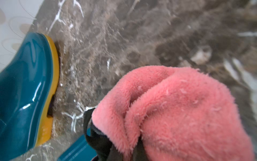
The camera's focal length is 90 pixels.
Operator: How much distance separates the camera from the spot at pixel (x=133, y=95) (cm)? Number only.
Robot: 8.4
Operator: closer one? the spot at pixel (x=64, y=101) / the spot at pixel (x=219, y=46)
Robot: spot at pixel (x=219, y=46)
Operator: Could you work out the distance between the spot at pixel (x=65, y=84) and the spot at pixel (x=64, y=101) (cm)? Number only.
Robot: 3.4
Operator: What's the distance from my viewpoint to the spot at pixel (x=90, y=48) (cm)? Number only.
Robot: 15.4
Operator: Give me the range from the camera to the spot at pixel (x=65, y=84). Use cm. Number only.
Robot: 19.0
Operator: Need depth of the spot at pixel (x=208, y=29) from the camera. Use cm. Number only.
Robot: 8.0
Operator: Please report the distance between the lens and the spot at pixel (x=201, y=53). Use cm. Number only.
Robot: 8.2
